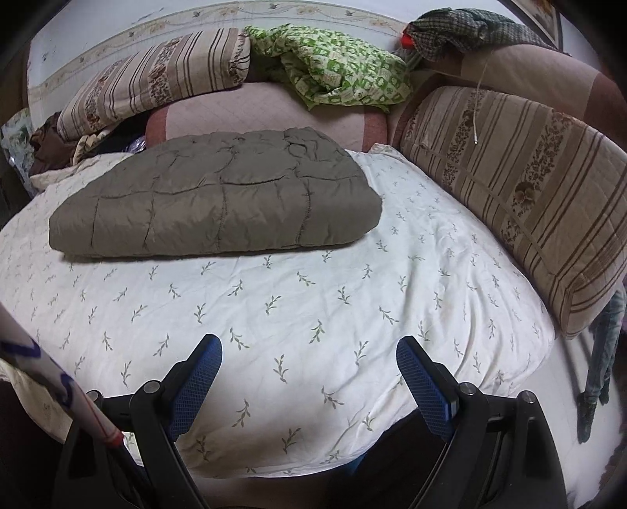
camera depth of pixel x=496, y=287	29.0 centimeters
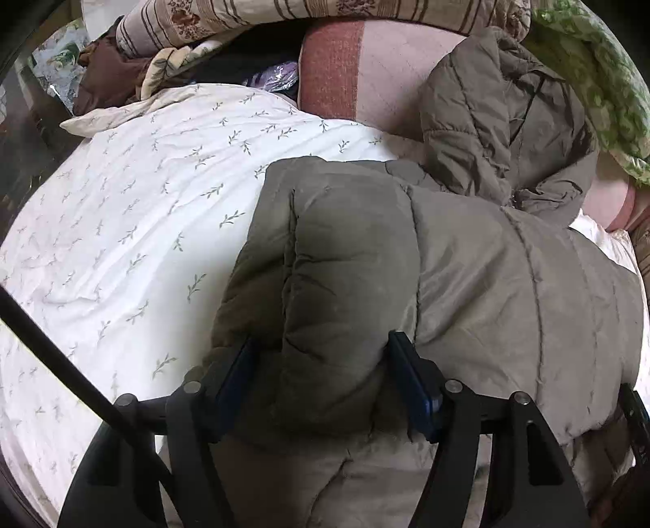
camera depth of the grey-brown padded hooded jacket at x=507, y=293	10.1 centimeters
